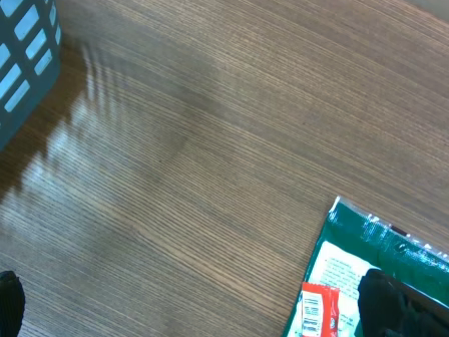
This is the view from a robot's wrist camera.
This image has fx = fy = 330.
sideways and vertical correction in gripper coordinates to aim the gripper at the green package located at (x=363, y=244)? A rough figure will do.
Go 15 cm to the right and 11 cm down.
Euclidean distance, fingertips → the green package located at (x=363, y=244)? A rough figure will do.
25 cm away.
